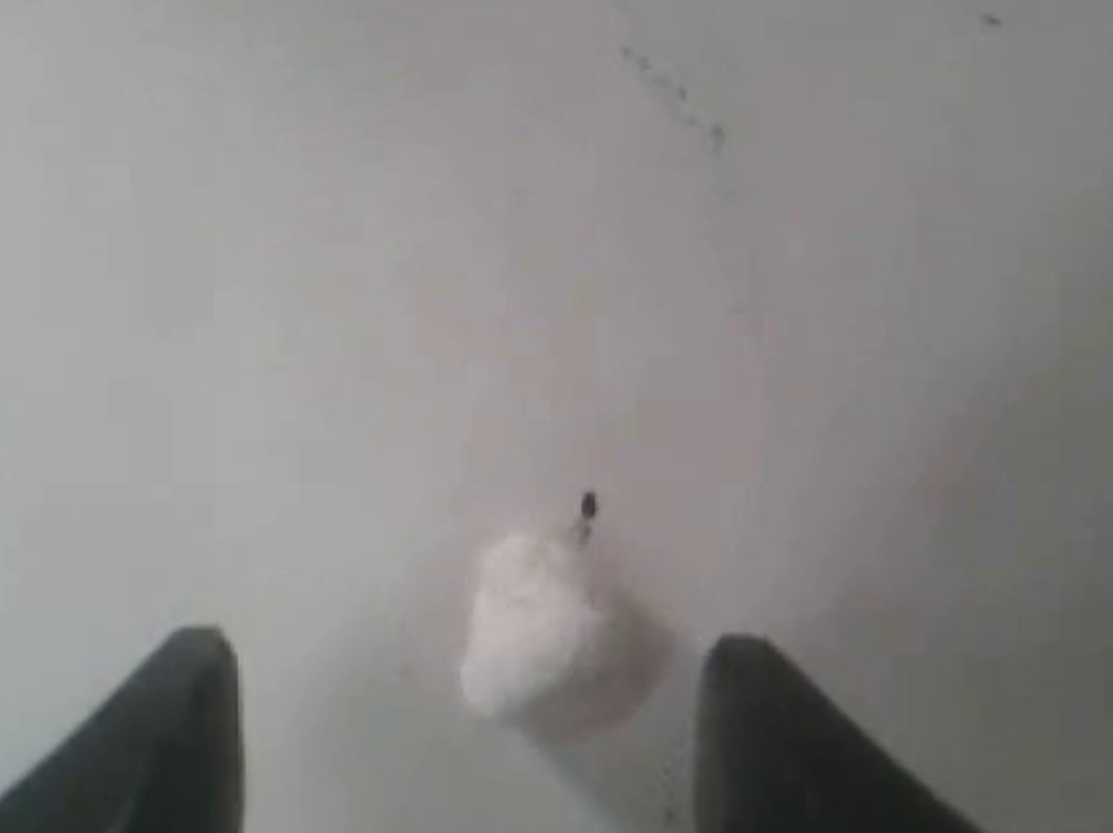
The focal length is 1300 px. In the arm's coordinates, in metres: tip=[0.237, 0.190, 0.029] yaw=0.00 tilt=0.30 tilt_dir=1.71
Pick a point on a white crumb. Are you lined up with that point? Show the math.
White crumb: at (540, 635)
Going straight down, the gripper lands at: (464, 671)
Offset right in the picture ≈ 0.007 m
Offset up in the picture ≈ 0.004 m
Picture right, in the arm's axes = (cos(yaw), sin(yaw)) = (cos(0.00), sin(0.00)) = (1.000, 0.000)
Picture up, in the arm's axes = (-sin(yaw), cos(yaw)) = (0.000, 1.000)
Move = offset right × picture right + offset up × picture up = 0.007 × (1.000, 0.000) + 0.004 × (0.000, 1.000) = (0.007, 0.004) m
Goal = tip + move = (0.237, 0.190) + (0.007, 0.004) = (0.244, 0.194) m
Length of the move = √(0.007² + 0.004²) = 0.008 m
Lined up (within 0.02 m)? 0.008 < 0.02, so yes
